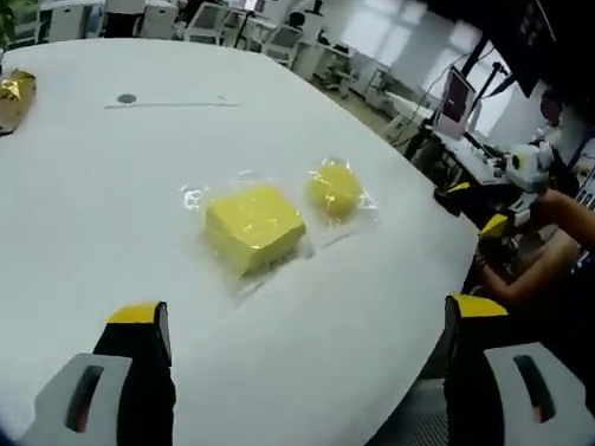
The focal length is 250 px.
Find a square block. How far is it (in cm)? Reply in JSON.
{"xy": [254, 226], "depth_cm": 23.3}
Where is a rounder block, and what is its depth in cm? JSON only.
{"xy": [332, 188], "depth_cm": 34.5}
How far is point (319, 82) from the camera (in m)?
4.35
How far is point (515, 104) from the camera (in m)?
2.93
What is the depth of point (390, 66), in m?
4.29
